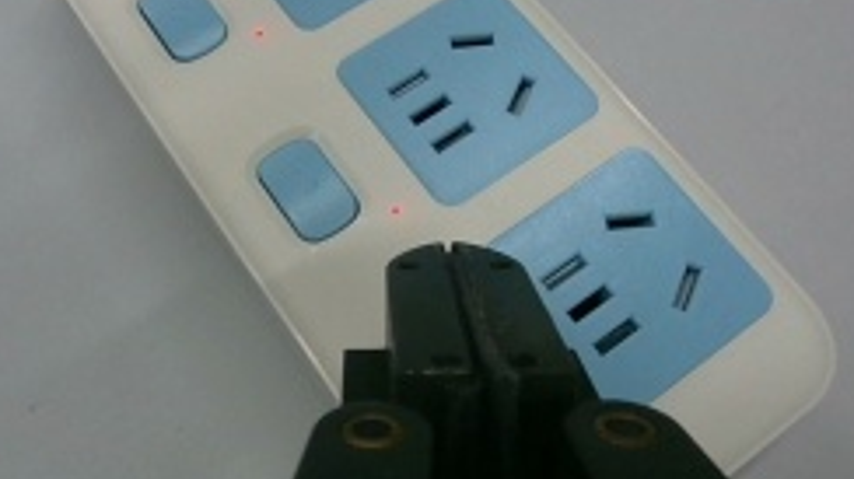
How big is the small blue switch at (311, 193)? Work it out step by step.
Actual size: about 1.8 cm
Endpoints: (278, 148), (338, 230)
Size in the image = sqrt((338 - 278)^2 + (230 - 148)^2) = 102 px
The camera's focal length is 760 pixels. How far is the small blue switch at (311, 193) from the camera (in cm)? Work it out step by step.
Distance from the camera = focal length * actual size / size in the image = 760 * 1.8 / 102 = 13.4 cm
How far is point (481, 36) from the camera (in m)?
0.135
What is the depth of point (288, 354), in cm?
14.9
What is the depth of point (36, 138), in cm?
16.5
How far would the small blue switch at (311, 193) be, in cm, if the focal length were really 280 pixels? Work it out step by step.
Distance from the camera = focal length * actual size / size in the image = 280 * 1.8 / 102 = 4.9 cm
